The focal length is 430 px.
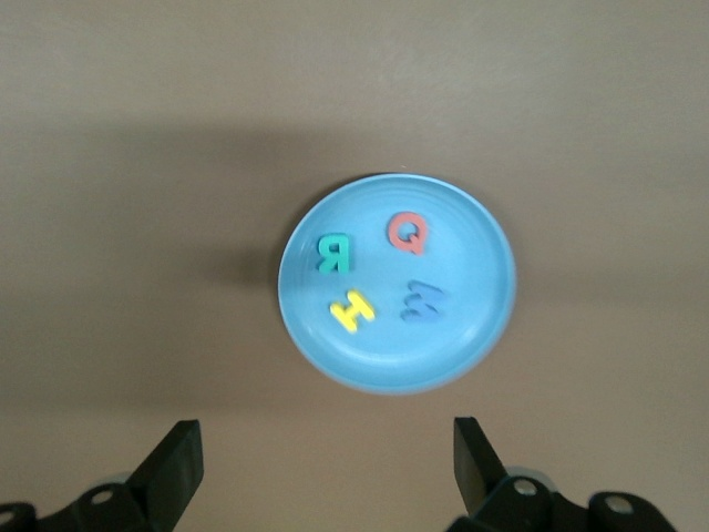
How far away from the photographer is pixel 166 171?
354 mm

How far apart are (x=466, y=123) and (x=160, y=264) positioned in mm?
289

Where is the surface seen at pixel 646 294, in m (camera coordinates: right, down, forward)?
(0.263, 0.024, 0.387)

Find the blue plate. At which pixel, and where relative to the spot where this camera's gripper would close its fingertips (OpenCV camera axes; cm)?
[466, 321], offset (11.0, -1.0, 22.6)

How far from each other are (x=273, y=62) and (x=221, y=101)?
0.168 feet

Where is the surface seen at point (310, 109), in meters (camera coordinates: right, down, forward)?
(-0.037, -0.125, 0.339)

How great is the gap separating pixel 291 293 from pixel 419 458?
0.230m

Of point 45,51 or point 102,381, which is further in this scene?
point 102,381

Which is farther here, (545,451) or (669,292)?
(545,451)

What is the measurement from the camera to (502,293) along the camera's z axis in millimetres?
368

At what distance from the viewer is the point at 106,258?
37.9cm

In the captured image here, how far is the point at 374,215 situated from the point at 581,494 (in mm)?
385

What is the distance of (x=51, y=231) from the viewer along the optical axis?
1.217 ft

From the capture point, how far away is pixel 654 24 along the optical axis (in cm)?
31.6

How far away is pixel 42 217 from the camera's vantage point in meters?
0.367

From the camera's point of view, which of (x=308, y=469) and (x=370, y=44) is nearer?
(x=370, y=44)

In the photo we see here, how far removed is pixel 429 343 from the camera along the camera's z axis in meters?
0.400

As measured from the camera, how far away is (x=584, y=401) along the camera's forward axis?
0.426 meters
